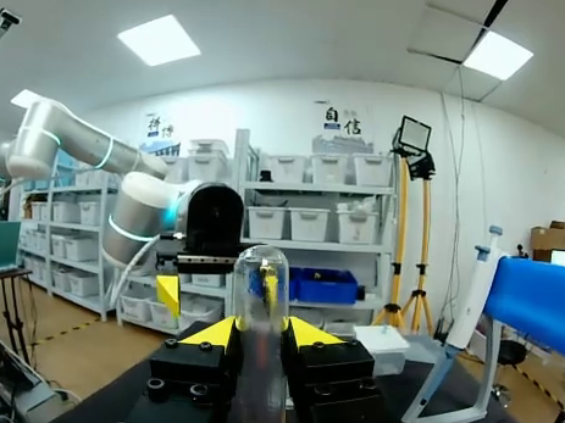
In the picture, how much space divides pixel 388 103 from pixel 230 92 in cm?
167.4

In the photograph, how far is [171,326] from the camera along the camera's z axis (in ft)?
6.11

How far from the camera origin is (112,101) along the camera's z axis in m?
2.71

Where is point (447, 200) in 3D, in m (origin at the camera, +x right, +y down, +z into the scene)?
(1.631, -0.132, 2.171)

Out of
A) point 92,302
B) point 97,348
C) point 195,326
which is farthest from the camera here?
point 92,302

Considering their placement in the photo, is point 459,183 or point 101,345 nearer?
point 101,345

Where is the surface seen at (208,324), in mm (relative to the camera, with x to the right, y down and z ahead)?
(-212, 327, 670)

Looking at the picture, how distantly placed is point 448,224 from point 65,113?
9.100 ft

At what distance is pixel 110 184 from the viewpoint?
2156 millimetres

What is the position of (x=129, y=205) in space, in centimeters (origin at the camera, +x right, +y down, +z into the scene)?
(-25.1, -1.3, 37.2)

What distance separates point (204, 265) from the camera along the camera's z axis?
0.28 meters

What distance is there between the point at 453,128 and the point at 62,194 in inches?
190.03

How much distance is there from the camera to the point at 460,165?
2175 millimetres

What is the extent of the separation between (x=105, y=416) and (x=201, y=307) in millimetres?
1855

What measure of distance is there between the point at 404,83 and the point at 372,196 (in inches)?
61.48

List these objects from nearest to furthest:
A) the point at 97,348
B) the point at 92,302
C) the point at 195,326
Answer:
the point at 195,326
the point at 97,348
the point at 92,302

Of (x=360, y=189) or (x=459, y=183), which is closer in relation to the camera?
(x=360, y=189)

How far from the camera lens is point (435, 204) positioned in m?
2.19

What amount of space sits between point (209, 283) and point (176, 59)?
6.916 ft

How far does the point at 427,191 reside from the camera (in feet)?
5.97

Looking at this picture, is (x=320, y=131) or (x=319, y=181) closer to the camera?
(x=319, y=181)

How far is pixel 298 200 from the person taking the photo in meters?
2.22

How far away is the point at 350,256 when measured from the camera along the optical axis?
88.94 inches
